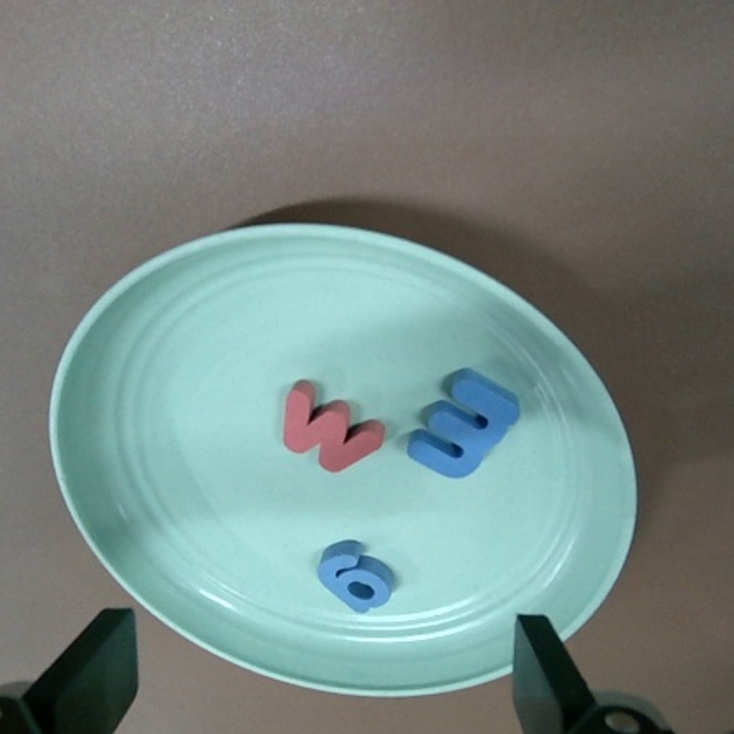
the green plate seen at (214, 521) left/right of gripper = left
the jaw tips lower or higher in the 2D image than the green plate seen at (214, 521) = lower
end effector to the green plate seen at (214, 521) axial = 10 centimetres
